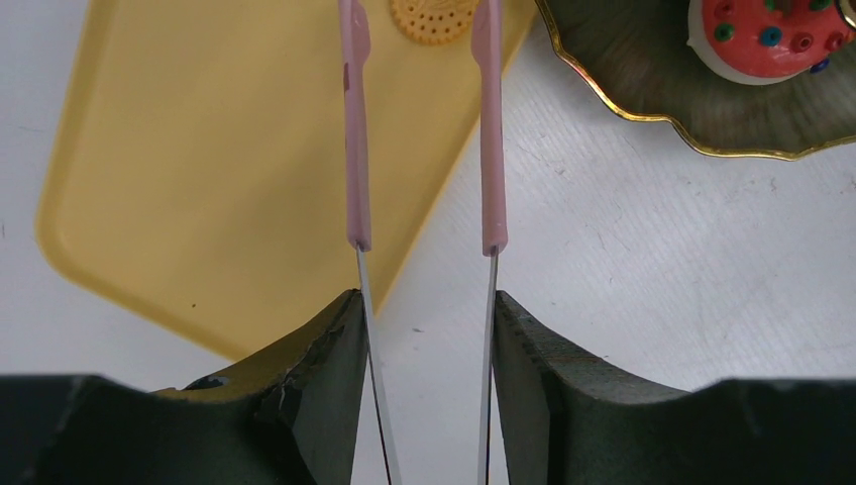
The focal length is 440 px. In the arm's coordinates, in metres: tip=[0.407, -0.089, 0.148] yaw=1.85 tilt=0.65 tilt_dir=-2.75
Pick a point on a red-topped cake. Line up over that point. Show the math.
Red-topped cake: at (771, 35)
Spot straight below the gripper: (449, 229)
Error right in the image ~ 0.146 m
Error up in the image ~ 0.101 m
Image right, in the arm's axes = (cos(yaw), sin(yaw)) = (cos(1.85), sin(1.85)) = (-0.276, 0.961)
Image up, in the arm's axes = (-sin(yaw), cos(yaw)) = (-0.961, -0.276)
Move = error right * image right + error up * image up = 0.146 * (-0.276, 0.961) + 0.101 * (-0.961, -0.276) = (-0.137, 0.112) m
Target = tip + move = (0.407, -0.089) + (-0.137, 0.112) = (0.270, 0.023) m
Distance to move = sqrt((-0.137)**2 + 0.112**2) = 0.177 m
Lined up already (within 0.02 m)? 0.177 >= 0.02, so no
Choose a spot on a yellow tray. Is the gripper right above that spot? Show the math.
Yellow tray: at (202, 153)
Spot straight below the gripper: (449, 229)
Error right in the image ~ -0.157 m
Error up in the image ~ 0.046 m
Image right, in the arm's axes = (cos(yaw), sin(yaw)) = (cos(1.85), sin(1.85)) = (-0.276, 0.961)
Image up, in the arm's axes = (-sin(yaw), cos(yaw)) = (-0.961, -0.276)
Move = error right * image right + error up * image up = -0.157 * (-0.276, 0.961) + 0.046 * (-0.961, -0.276) = (-0.001, -0.164) m
Target = tip + move = (0.407, -0.089) + (-0.001, -0.164) = (0.406, -0.253) m
Distance to move = sqrt((-0.001)**2 + (-0.164)**2) = 0.164 m
Lined up (within 0.02 m)? 0.164 >= 0.02, so no
